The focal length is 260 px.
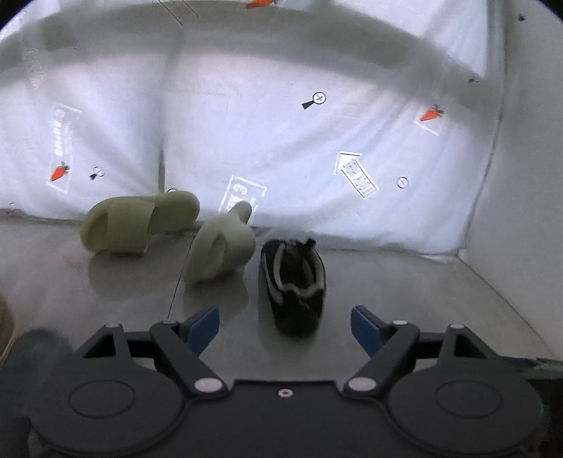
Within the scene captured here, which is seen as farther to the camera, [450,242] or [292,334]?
[450,242]

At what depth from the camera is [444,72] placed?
0.457 meters

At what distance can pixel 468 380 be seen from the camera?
52 mm

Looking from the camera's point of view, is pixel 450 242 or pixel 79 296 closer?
pixel 79 296

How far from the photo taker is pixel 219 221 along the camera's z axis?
0.382 meters

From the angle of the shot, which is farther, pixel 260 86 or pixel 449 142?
pixel 449 142

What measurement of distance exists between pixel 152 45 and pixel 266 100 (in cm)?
27.2

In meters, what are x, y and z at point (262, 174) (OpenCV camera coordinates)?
(-0.049, -0.145, 0.542)

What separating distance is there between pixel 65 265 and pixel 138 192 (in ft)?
0.735

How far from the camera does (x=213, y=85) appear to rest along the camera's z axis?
0.433 metres

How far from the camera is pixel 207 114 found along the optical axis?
0.461 meters

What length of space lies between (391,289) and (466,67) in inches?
24.03

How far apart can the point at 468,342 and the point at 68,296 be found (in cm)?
46.5

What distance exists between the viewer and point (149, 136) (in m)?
0.456

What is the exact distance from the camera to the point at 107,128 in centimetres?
42.1

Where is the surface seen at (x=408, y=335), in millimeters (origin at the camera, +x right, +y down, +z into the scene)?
(45, 34, 85)

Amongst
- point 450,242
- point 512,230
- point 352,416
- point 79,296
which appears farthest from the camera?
point 450,242

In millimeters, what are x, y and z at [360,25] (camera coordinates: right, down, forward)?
(157, -460, 399)

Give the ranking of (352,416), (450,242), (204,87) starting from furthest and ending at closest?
(450,242)
(204,87)
(352,416)

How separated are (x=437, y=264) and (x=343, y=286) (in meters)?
0.364

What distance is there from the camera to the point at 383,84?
18.57 inches

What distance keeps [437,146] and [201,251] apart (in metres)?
0.596

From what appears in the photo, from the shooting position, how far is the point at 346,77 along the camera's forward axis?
459 millimetres
